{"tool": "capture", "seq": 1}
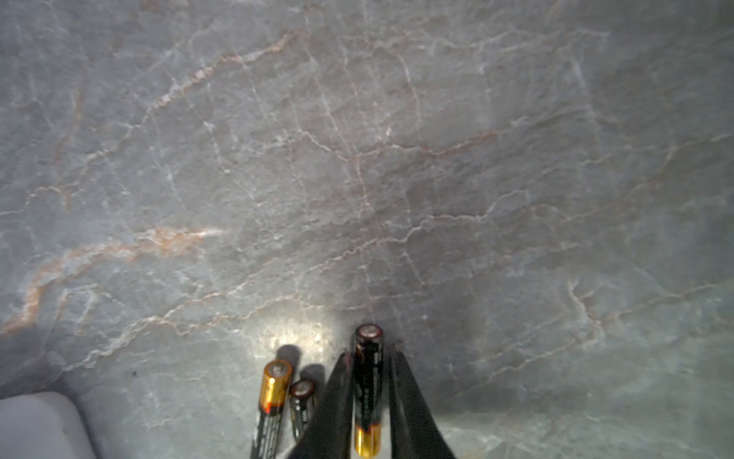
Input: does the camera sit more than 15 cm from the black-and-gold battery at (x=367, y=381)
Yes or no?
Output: No
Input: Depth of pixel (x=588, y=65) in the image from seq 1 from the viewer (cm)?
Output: 7.8
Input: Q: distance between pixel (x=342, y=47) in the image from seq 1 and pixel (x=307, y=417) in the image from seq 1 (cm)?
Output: 12.5
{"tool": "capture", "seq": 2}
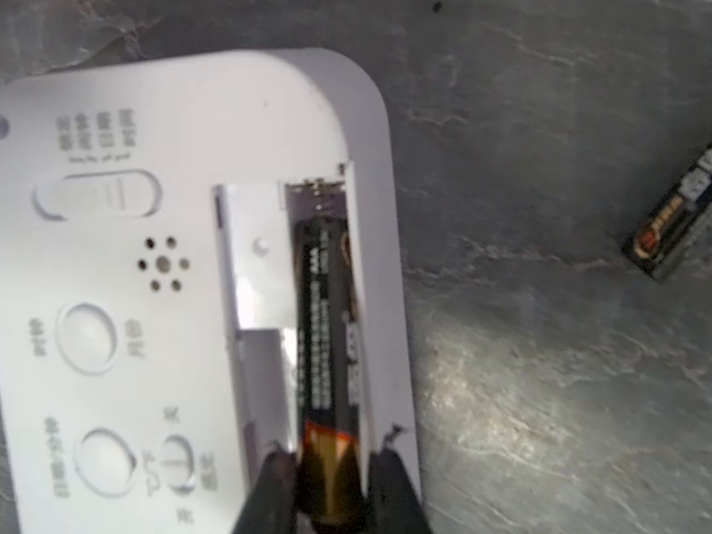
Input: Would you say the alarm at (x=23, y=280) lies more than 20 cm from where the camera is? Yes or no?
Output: No
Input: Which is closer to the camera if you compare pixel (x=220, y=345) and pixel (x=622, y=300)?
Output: pixel (x=220, y=345)
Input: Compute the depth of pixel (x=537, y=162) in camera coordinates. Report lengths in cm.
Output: 13.2
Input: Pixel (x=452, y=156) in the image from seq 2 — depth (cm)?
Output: 13.5
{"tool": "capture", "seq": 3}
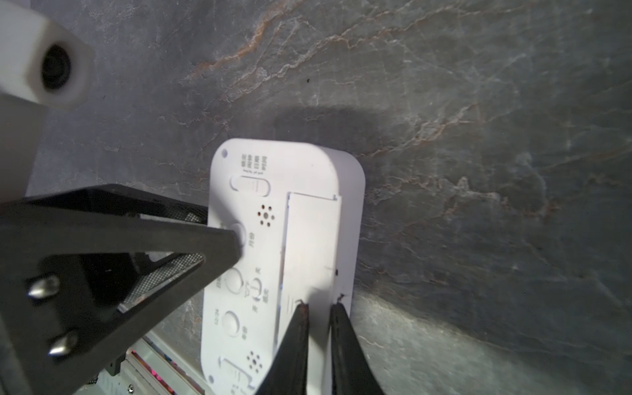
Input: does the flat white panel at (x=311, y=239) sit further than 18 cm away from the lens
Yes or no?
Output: No
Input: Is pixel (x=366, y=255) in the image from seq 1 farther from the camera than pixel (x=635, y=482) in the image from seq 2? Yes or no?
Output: No
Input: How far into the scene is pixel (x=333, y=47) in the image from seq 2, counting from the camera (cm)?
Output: 13.2
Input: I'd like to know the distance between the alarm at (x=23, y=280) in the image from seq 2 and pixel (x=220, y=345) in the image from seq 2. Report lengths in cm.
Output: 4.0
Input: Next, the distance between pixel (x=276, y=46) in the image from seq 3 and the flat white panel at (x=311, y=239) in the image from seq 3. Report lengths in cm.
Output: 13.0
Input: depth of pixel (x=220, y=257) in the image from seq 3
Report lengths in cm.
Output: 10.5
